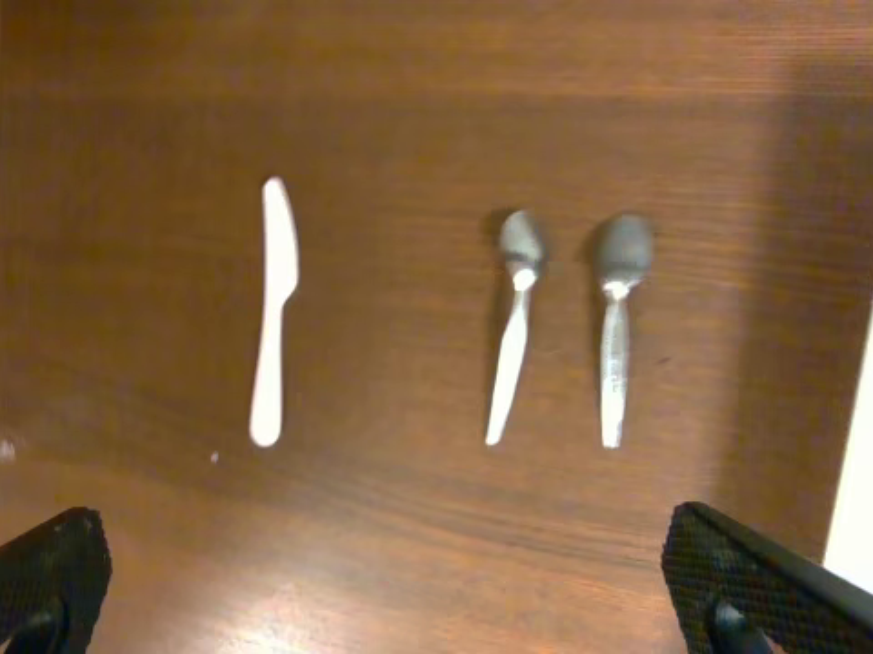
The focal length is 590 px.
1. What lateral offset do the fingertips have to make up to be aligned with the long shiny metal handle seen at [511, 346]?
71 millimeters right
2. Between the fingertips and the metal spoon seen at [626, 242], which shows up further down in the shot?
The fingertips
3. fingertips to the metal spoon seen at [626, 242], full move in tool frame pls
131 millimeters right, 29 millimeters down and 246 millimeters forward
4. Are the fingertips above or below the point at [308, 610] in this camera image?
Above
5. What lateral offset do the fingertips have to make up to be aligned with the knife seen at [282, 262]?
72 millimeters left
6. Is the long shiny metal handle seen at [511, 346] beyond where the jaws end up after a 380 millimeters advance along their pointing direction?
No
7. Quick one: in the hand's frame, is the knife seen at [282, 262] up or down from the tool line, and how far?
61 millimeters down
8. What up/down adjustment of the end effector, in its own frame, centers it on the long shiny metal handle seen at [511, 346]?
91 millimeters down
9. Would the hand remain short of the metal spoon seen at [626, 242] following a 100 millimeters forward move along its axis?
Yes
